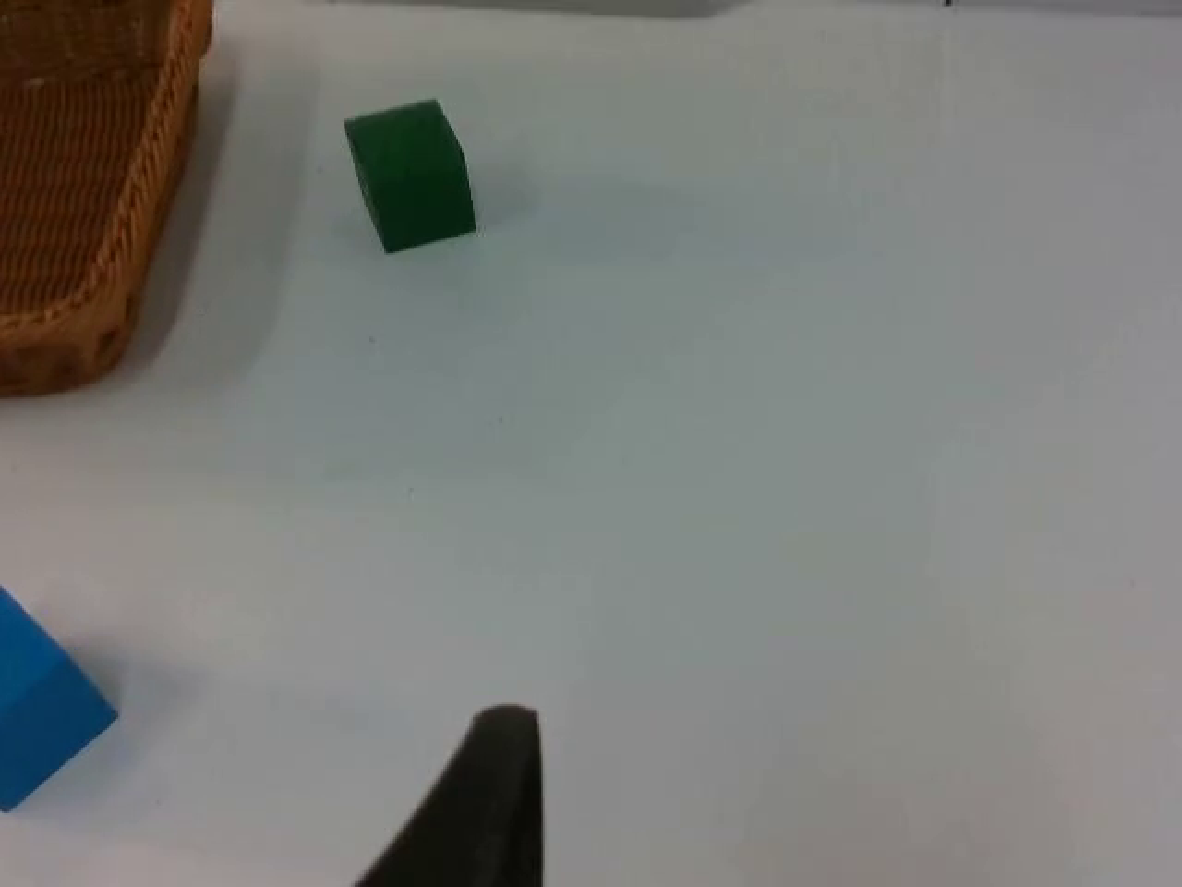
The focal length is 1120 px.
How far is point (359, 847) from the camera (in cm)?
39.1
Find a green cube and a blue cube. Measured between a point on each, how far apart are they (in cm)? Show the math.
Green cube: at (409, 156), depth: about 54.6 cm
Blue cube: at (50, 710), depth: about 39.4 cm
Gap in the image plane: about 25.6 cm
Depth gap = 54.6 - 39.4 = 15.2 cm
Distance = sqrt(gap in the image plane^2 + depth gap^2) = sqrt(25.6^2 + 15.2^2) = 29.8 cm
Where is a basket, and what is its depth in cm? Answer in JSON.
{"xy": [96, 72], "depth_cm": 66.3}
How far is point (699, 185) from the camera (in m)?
0.602
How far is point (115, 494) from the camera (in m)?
0.491
